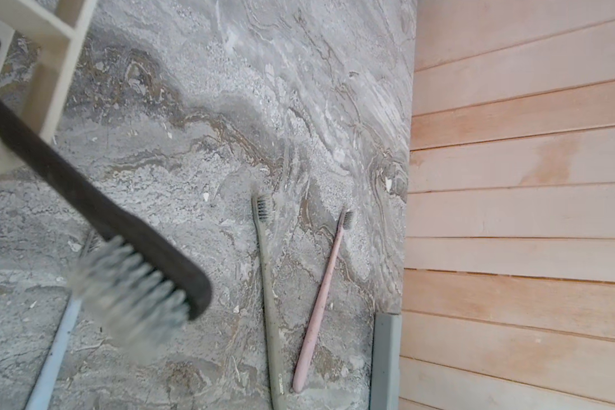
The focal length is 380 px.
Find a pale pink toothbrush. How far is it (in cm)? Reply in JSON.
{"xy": [346, 215], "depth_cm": 40.5}
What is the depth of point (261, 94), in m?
0.306
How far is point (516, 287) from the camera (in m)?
0.528
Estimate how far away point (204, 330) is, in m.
0.269
